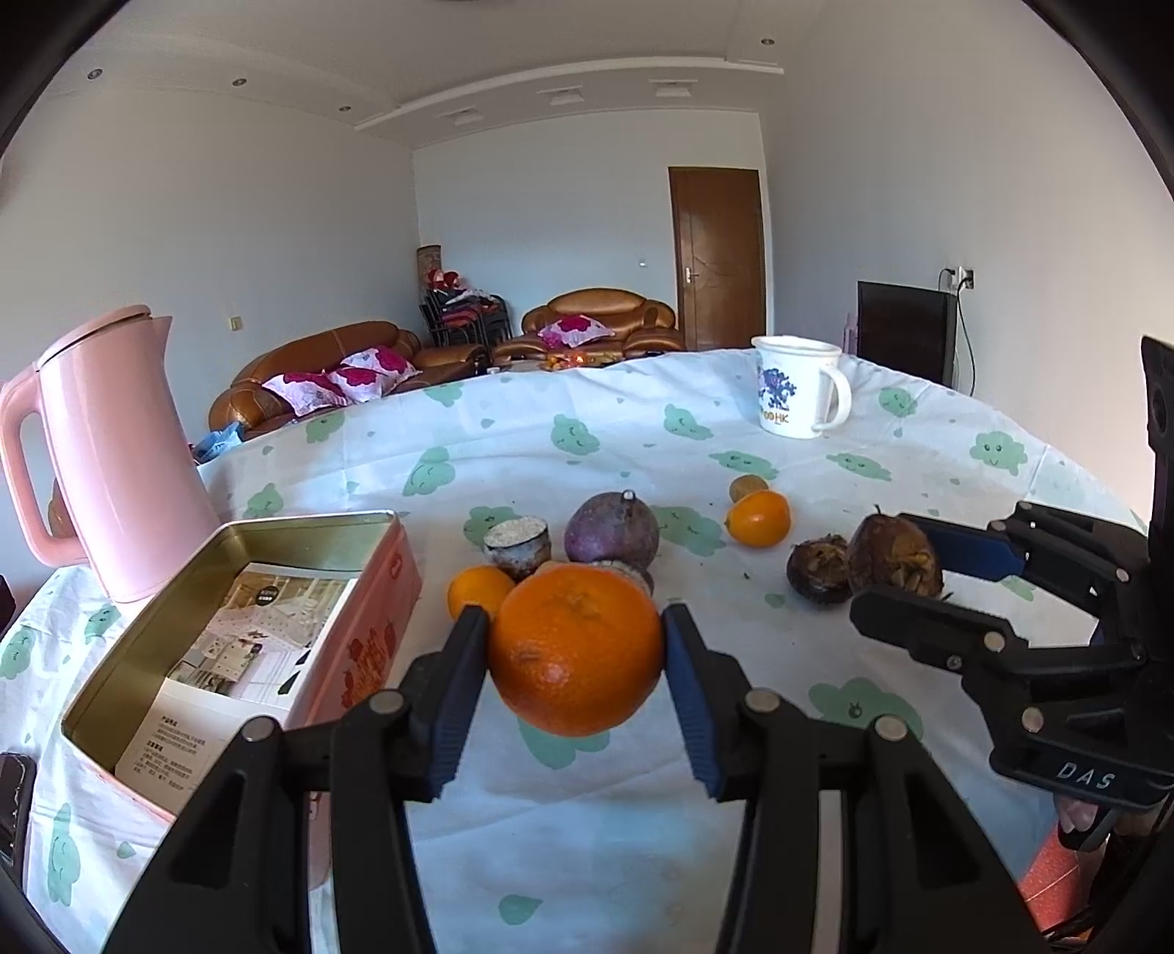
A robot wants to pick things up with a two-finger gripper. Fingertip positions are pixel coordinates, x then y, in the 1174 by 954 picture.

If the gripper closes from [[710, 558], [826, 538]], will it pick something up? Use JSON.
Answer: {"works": false, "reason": "slips"}

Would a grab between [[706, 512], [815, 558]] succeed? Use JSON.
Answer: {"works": false, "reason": "blocked"}

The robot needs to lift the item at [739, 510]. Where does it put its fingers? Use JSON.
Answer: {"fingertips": [[697, 542], [806, 520]]}

